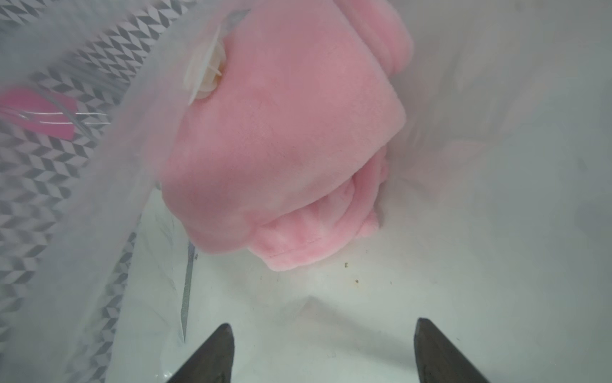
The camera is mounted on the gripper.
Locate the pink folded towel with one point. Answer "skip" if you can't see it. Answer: column 281, row 123
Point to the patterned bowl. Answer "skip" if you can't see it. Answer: skip
